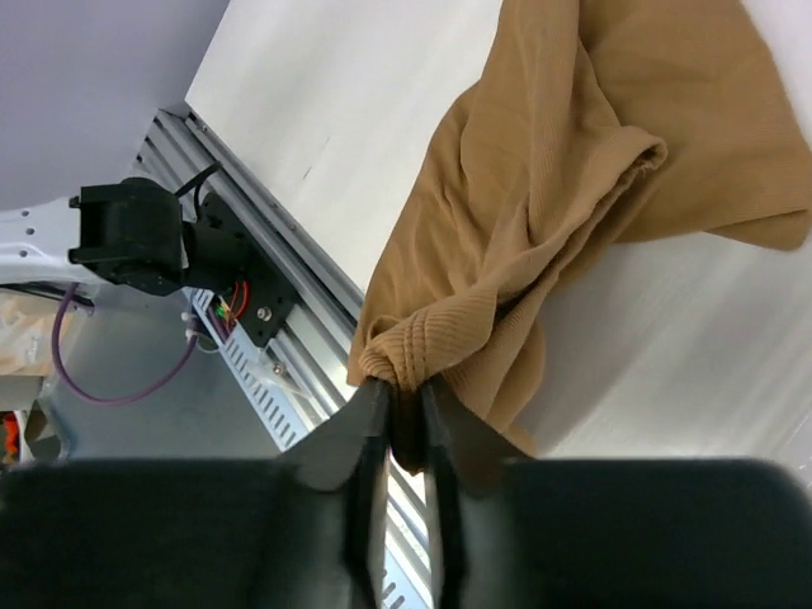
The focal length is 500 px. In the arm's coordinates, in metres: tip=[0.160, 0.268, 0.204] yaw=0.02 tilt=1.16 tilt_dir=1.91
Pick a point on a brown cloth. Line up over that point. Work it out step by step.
Brown cloth: pixel (618, 119)
Spot straight below the gripper: (594, 388)
Offset right in the image ≈ 0.035 m
Offset up in the image ≈ 0.149 m
Image right, in the arm's axes = (cos(yaw), sin(yaw)) = (cos(0.02), sin(0.02)) = (1.000, 0.020)
Image up, in the arm's axes = (-sin(yaw), cos(yaw)) = (-0.020, 1.000)
Move = offset right × image right + offset up × image up = 0.035 × (1.000, 0.020) + 0.149 × (-0.020, 1.000) = (0.032, 0.150) m
Goal = tip + move = (0.160, 0.268) + (0.032, 0.150) = (0.192, 0.418) m
Length of the move = √(0.032² + 0.150²) = 0.153 m
Lined up already (within 0.02 m)? 0.153 ≥ 0.02, so no
